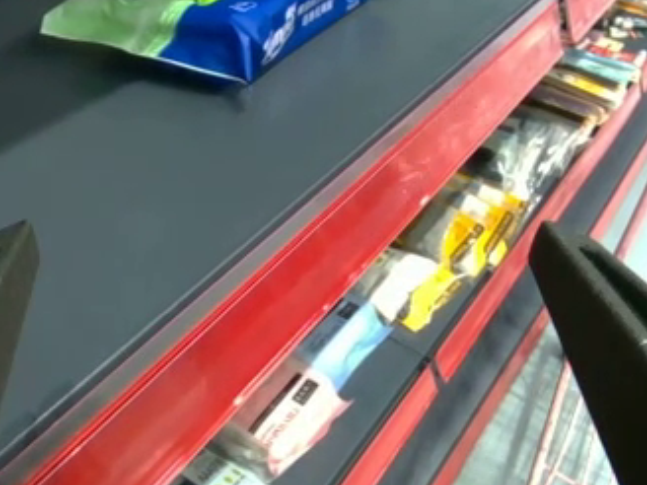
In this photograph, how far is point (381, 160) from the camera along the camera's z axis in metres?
0.31

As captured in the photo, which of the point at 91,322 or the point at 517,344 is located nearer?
the point at 91,322

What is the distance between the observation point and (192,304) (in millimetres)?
227

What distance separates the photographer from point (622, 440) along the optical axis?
4.01 inches

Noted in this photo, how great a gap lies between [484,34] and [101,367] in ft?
1.05

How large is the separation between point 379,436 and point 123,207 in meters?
0.51

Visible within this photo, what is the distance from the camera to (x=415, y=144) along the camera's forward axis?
13.22 inches

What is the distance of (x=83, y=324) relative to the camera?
0.706 ft

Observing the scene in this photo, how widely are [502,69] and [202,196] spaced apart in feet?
0.75

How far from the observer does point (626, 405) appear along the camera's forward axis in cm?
10.1

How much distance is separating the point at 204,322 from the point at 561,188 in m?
0.89

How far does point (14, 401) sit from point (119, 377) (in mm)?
33

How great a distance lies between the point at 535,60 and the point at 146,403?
363 mm

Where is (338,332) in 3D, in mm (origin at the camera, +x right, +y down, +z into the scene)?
(17, 101, 730)

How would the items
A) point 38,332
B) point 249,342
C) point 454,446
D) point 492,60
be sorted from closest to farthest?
point 38,332 → point 249,342 → point 492,60 → point 454,446

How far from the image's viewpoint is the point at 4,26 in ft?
1.24

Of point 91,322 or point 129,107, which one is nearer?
point 91,322

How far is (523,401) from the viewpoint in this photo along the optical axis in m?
1.32

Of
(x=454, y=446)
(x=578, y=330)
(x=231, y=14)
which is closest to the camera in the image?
(x=578, y=330)

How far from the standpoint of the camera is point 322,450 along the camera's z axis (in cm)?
66.3

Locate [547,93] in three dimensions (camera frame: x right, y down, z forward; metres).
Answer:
(0.375, -0.251, 1.146)

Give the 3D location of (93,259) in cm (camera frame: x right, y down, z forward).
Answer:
(-8.8, 0.6, 24.0)

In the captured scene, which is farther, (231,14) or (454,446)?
(454,446)
